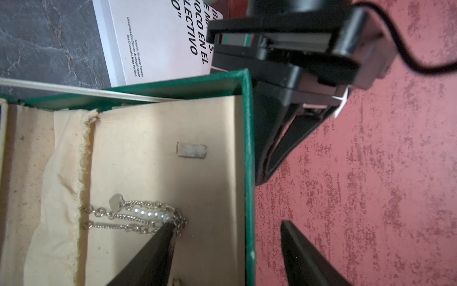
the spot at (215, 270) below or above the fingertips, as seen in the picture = below
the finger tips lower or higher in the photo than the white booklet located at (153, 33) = lower
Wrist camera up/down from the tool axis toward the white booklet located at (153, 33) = up
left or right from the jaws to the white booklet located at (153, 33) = left
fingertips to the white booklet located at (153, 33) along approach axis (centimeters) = 18.2
